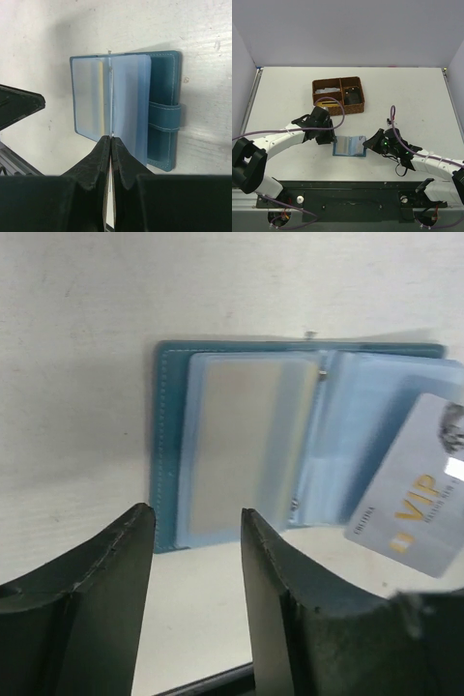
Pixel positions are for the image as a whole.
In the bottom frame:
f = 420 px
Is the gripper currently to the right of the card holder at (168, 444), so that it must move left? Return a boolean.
true
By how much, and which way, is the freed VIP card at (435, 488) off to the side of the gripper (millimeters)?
About 114 millimeters right, I think.
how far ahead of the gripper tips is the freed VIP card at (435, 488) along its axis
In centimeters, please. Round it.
Estimated 4 centimeters.
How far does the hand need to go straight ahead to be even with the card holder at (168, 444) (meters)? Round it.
Estimated 0.04 meters.
